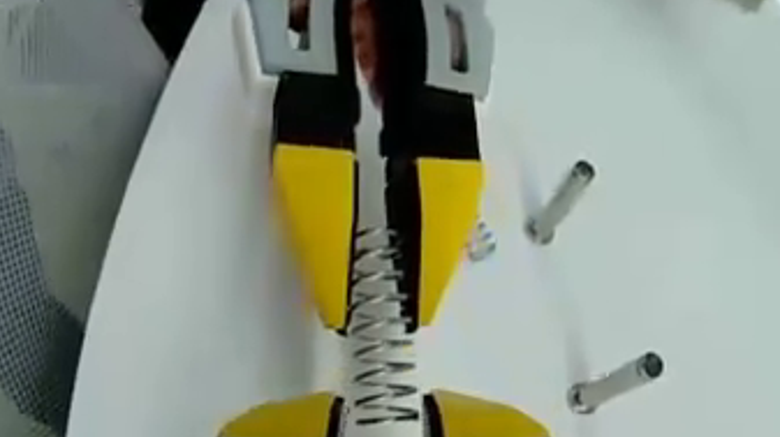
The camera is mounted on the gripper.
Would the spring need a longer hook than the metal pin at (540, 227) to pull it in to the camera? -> no
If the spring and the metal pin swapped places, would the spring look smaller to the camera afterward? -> yes
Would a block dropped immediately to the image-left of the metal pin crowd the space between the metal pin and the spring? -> yes
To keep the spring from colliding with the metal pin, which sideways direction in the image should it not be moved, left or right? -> right
